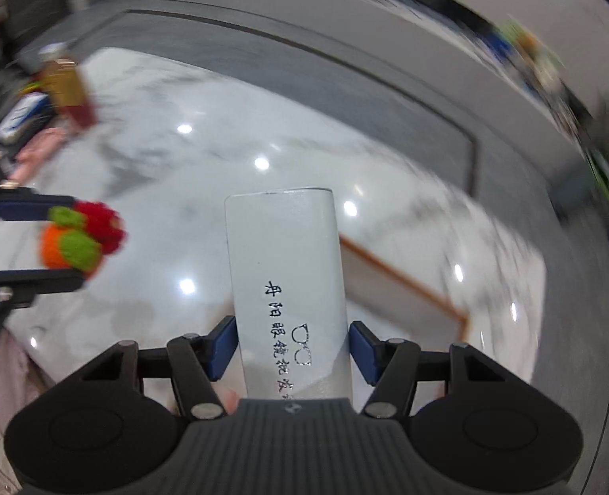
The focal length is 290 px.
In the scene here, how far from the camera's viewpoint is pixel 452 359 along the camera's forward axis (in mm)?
77

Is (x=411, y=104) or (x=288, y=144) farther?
(x=411, y=104)

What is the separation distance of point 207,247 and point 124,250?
0.11m

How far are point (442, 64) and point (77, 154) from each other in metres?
1.57

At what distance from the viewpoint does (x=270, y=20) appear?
133.5cm

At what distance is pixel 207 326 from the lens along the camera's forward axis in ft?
1.06

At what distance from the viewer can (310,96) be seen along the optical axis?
111.2cm

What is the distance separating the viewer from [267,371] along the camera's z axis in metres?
0.12

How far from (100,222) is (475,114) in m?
1.75

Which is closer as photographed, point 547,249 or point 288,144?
point 288,144

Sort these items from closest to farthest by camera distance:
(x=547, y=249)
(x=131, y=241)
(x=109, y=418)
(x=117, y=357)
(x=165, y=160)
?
(x=109, y=418) < (x=117, y=357) < (x=131, y=241) < (x=165, y=160) < (x=547, y=249)

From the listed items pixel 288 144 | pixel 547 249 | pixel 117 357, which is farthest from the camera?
pixel 547 249

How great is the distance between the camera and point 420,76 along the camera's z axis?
4.298ft

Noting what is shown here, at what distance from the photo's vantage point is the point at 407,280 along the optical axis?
26.9 cm

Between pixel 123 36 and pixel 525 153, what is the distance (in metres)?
2.43

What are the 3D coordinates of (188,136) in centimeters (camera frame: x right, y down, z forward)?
(-18.1, -17.6, 42.1)

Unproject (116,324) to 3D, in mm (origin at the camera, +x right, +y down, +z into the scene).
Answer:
(-228, 92, 300)

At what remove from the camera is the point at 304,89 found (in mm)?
1125

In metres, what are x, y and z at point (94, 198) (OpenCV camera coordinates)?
(-0.306, -0.074, 0.352)

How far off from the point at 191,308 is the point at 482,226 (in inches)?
19.47

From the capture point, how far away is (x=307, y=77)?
1159 mm

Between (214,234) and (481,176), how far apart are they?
48.91 inches

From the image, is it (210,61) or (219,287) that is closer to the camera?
(219,287)
